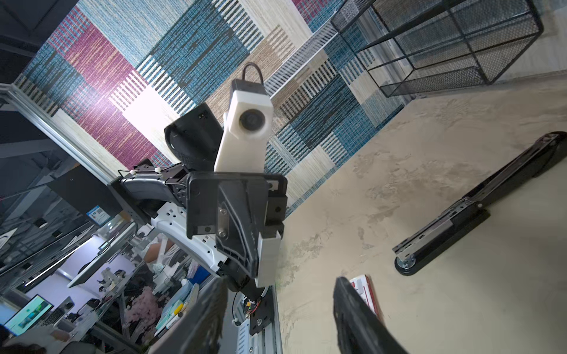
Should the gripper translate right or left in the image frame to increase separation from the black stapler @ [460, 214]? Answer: left
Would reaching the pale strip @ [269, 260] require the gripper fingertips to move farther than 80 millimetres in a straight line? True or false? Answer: false
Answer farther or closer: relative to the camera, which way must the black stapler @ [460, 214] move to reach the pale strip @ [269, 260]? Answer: closer
